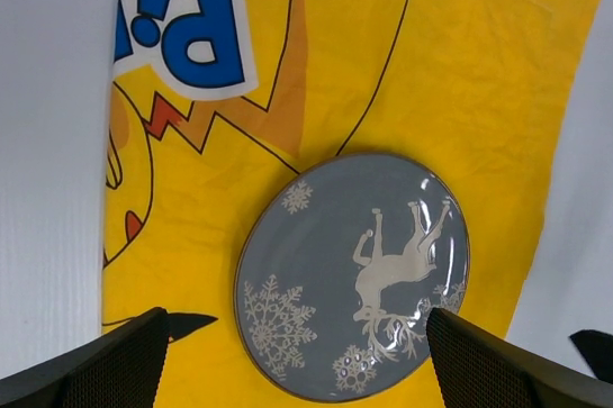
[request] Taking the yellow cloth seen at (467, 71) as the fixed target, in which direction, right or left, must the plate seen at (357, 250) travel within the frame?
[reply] right
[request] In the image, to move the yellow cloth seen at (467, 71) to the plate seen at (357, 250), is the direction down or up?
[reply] down
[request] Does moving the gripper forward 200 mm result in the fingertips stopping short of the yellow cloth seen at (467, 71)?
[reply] yes
